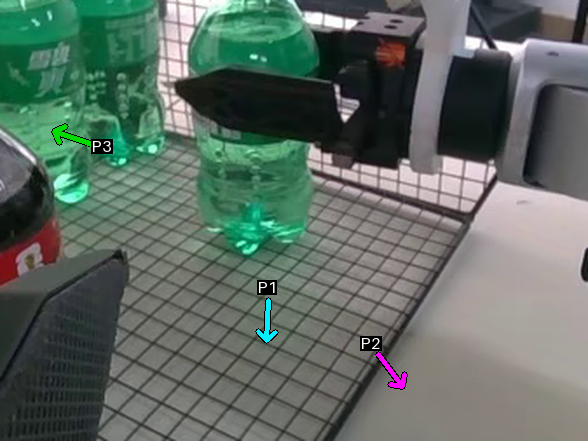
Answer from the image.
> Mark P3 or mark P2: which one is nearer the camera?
mark P2
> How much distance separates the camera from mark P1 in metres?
0.314
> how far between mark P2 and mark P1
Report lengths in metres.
0.064
